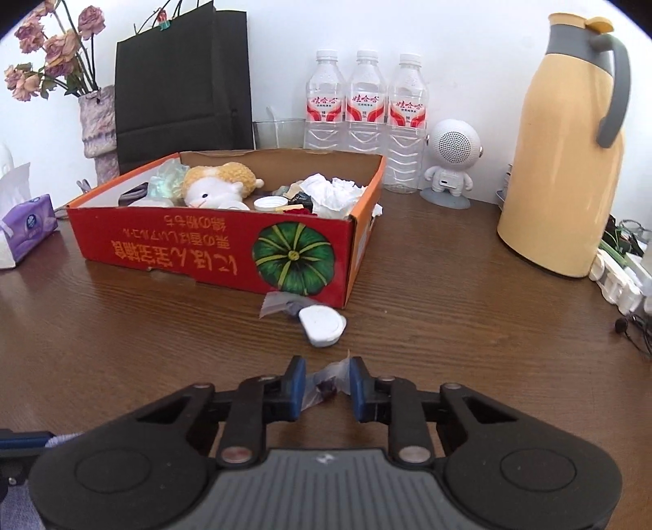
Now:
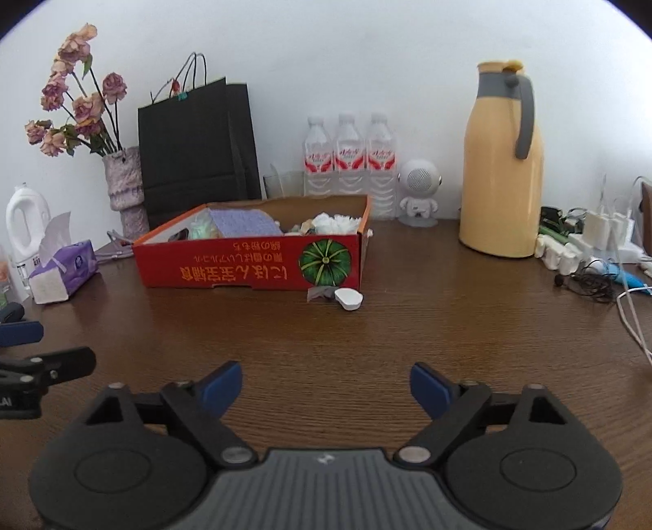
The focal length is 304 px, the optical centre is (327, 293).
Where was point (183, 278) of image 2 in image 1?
[117, 254]
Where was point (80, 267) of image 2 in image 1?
[32, 228]
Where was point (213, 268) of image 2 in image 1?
[146, 247]
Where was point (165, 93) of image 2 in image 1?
[149, 24]
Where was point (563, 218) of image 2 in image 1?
[618, 230]
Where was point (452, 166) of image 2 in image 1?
[498, 136]
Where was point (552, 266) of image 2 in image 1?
[611, 298]
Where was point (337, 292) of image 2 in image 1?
[304, 313]
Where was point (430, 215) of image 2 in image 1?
[462, 194]
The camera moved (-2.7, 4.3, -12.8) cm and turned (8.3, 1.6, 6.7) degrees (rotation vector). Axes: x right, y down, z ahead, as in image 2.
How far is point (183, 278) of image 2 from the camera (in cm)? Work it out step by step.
Match in image 1: (117, 254)
Lens distortion: too large to triangulate
Depth: about 37.5 cm
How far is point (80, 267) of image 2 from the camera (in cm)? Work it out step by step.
Match in image 1: (32, 228)
Lens distortion: too large to triangulate
Depth: about 42.4 cm
